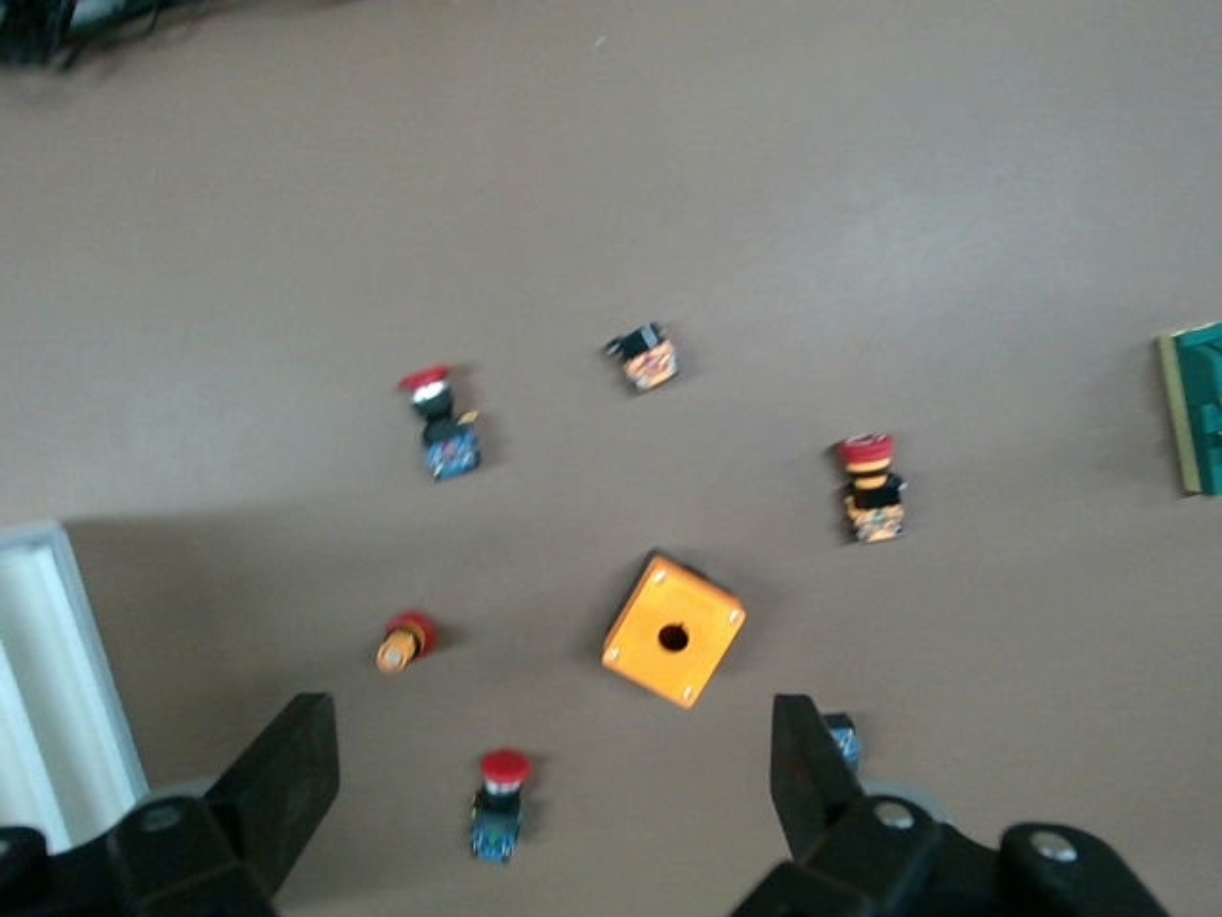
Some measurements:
Q1. How far does the red-capped push button at column 495, row 805 extend at its longest?
A1. 0.08 m

Q2. the red-capped push button at column 495, row 805, width
A2. 0.04 m

Q3. How far away from the viewer does the red-capped push button at column 495, row 805 sit?
A3. 0.57 m

